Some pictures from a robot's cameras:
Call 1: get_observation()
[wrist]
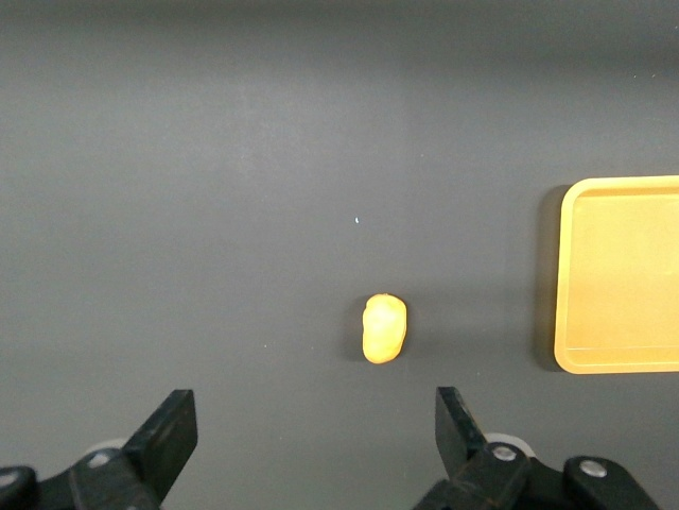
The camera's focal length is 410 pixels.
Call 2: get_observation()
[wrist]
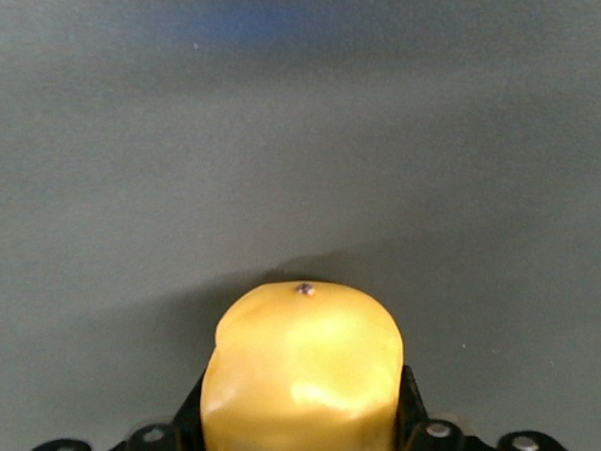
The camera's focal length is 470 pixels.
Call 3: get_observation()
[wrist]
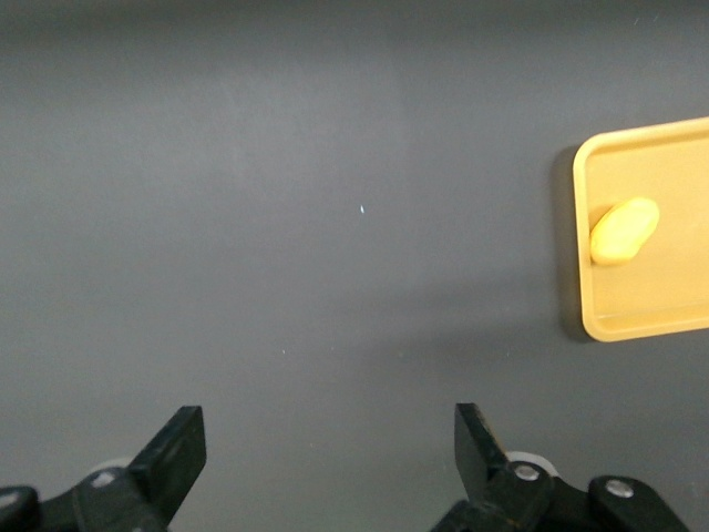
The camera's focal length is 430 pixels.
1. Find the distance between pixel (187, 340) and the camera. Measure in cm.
58.5
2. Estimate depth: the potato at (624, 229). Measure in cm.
50.0
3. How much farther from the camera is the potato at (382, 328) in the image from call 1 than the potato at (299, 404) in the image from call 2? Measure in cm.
41.1
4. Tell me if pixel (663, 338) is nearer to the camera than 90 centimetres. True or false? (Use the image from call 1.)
True
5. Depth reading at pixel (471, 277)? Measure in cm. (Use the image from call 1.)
56.8
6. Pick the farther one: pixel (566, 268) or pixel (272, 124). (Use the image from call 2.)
pixel (566, 268)
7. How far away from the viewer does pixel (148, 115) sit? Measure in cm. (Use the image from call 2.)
11.8
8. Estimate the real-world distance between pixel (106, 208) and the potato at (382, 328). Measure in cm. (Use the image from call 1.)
40.8
